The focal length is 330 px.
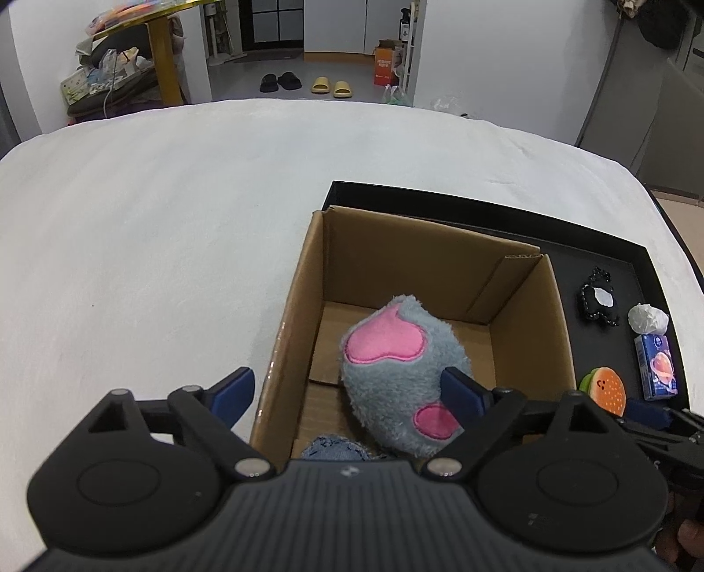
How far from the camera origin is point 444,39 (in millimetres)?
1053

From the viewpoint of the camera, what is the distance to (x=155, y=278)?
0.958ft

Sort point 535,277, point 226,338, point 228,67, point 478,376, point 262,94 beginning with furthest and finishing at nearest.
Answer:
point 228,67 > point 262,94 > point 226,338 > point 478,376 > point 535,277

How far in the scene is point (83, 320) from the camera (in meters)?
0.256

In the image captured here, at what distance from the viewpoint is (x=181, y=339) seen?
0.254 m

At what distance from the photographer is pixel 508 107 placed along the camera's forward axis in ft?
4.116

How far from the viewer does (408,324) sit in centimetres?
16.5

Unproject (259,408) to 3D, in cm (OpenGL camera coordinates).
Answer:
(-3.6, -4.8, -12.7)

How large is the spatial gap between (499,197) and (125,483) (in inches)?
18.20

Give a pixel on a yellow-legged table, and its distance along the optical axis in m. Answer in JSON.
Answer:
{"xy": [163, 66], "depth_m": 0.777}

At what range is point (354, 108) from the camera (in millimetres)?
543

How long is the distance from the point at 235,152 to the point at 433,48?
3.939 ft

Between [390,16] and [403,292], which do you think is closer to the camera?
[403,292]

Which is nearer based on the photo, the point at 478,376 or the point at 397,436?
the point at 397,436

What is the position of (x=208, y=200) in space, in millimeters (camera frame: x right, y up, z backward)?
(-169, 113, -367)

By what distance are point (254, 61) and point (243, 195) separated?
2.635m

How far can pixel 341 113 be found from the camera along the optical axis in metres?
0.530

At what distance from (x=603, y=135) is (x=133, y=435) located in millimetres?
1803

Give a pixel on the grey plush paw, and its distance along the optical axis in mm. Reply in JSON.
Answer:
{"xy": [396, 374], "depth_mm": 155}

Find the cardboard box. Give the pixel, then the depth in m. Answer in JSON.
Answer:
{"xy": [440, 246], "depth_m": 0.202}
